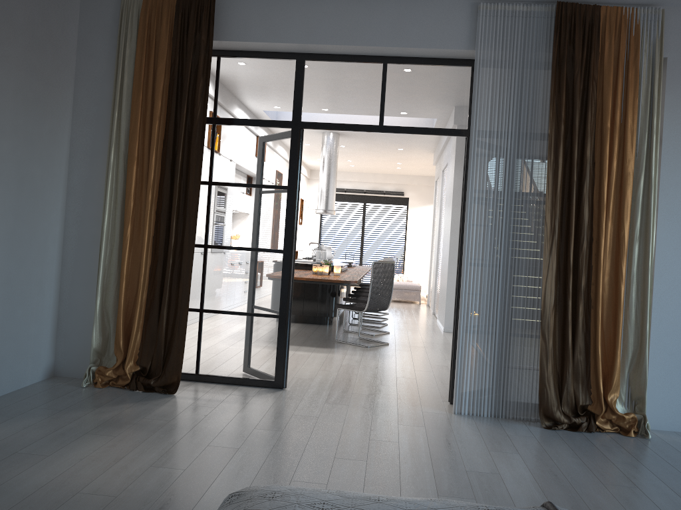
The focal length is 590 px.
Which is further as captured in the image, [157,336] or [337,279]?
[337,279]

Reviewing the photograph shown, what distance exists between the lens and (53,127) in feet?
14.5

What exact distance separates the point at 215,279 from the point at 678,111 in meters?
3.71

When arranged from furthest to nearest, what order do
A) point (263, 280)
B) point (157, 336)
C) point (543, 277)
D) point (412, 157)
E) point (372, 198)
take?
point (372, 198) → point (412, 157) → point (263, 280) → point (157, 336) → point (543, 277)

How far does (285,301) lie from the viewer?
15.5 feet

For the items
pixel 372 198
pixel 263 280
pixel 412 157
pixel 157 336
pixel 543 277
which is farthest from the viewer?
pixel 372 198

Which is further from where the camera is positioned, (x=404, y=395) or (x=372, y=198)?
(x=372, y=198)

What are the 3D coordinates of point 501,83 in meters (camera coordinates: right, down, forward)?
(1.19, -1.15, 4.34)

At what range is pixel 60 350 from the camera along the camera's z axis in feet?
15.3

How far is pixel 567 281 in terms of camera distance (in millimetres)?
4154

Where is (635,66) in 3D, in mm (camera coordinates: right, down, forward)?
(2121, -1245, 4240)

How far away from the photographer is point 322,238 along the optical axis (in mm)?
17508

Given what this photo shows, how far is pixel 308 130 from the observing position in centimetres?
1134

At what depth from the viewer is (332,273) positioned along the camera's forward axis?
26.4ft

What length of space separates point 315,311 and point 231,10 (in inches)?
191

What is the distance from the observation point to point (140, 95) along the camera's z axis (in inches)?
179

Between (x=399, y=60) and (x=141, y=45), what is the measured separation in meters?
2.02

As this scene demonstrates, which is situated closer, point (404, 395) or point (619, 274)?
point (619, 274)

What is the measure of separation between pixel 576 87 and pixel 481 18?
0.87 m

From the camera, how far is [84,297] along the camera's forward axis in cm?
464

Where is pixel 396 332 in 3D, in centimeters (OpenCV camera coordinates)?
(80, 132, 835)

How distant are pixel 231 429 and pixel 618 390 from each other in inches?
105

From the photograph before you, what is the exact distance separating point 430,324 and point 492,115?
223 inches
